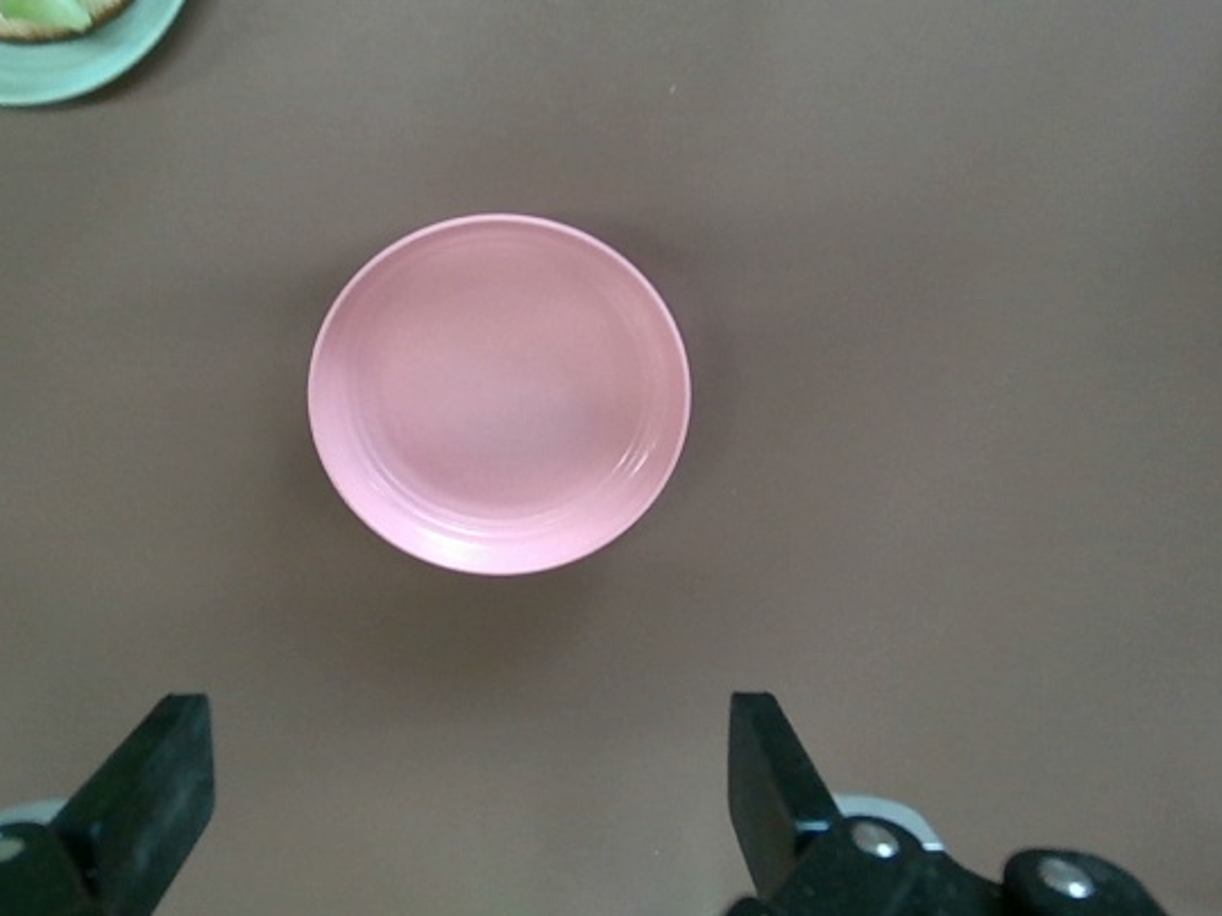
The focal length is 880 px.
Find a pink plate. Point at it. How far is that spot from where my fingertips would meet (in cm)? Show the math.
Where the fingertips would meet: pixel (473, 713), depth: about 16.4 cm
Pink plate: pixel (502, 393), depth: about 47.7 cm
Ahead = object depth - fingertip depth = 47.7 - 16.4 = 31.3 cm
Right of the fingertips: about -0.4 cm
Down from the fingertips: about -5.6 cm
Distance = sqrt(ahead^2 + right^2 + down^2) = sqrt(31.3^2 + (-0.4)^2 + (-5.6)^2) = 31.8 cm
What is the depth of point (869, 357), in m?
0.477
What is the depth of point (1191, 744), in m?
0.564
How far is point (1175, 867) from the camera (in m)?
0.596
